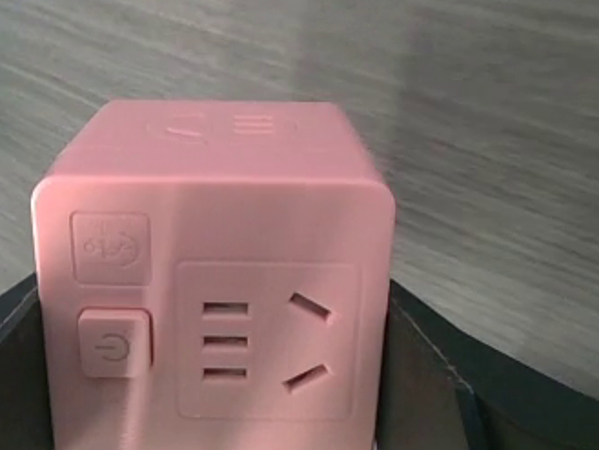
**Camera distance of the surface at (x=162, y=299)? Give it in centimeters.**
About 11.3 cm.

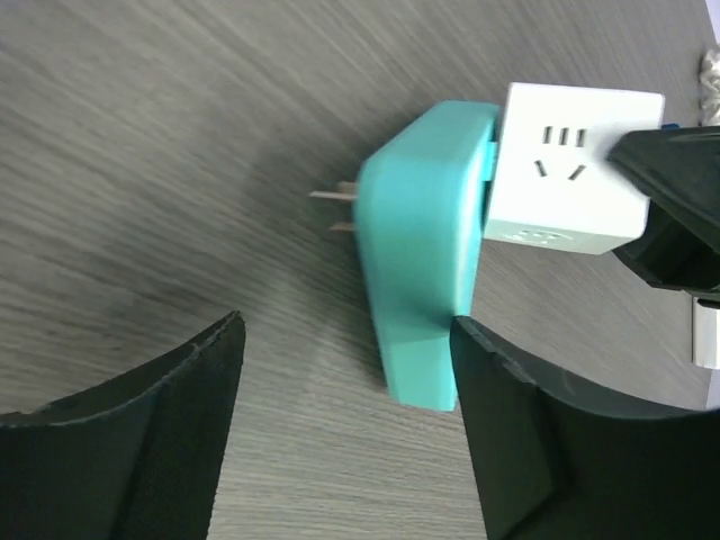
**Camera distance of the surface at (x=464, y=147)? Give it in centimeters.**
About 14.5 cm.

